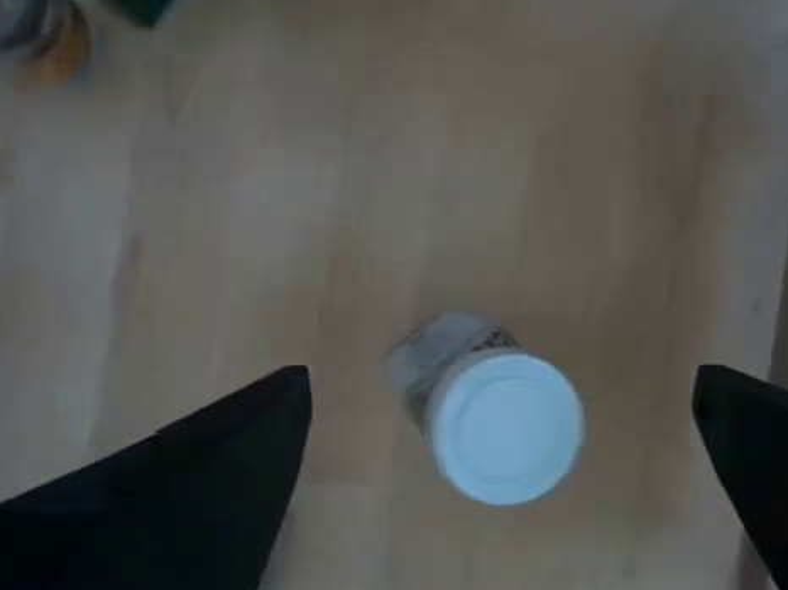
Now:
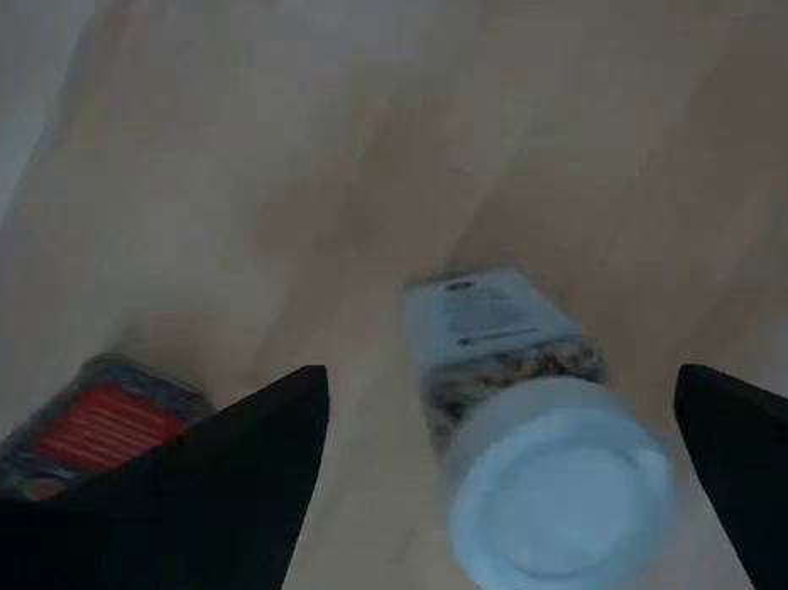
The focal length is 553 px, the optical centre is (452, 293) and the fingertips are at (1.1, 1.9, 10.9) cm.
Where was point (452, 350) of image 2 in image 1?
[416, 374]
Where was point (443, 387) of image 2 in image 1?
[415, 396]
